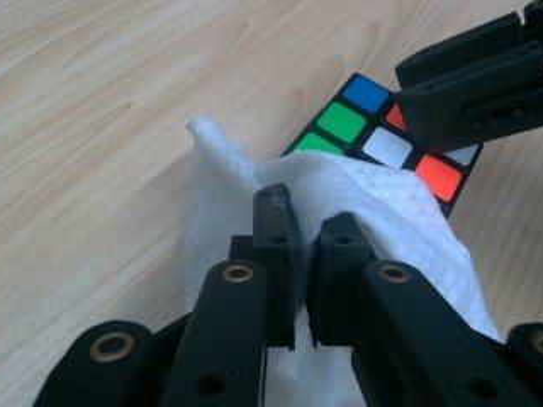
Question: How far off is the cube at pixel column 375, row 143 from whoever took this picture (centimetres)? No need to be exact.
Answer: Roughly 13 centimetres.

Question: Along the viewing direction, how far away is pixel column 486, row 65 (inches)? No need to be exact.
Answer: The camera is 4 inches from pixel column 486, row 65.

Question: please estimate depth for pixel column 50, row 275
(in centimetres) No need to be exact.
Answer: 15 centimetres or so.

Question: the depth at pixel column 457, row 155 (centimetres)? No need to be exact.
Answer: 13 centimetres.

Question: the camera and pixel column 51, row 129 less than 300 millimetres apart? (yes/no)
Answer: yes

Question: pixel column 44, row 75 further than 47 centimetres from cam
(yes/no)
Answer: no

